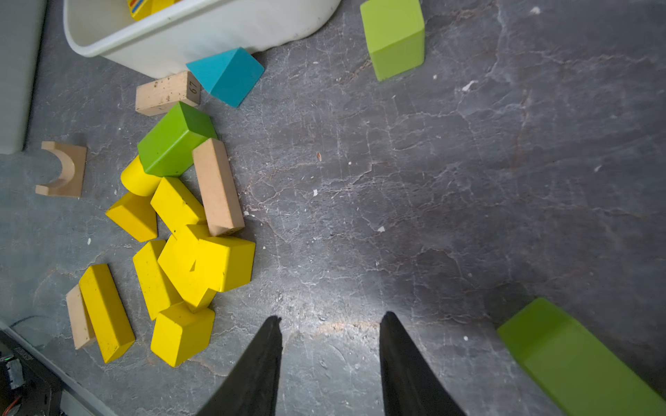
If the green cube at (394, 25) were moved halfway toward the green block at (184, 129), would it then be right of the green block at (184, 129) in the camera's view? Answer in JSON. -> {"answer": "yes"}
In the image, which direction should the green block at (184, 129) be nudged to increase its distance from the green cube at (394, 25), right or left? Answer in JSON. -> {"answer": "left"}
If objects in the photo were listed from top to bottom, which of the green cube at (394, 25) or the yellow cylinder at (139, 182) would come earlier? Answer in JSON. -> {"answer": "the green cube"}
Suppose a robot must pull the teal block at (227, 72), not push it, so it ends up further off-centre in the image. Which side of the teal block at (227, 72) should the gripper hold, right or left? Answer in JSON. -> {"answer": "left"}
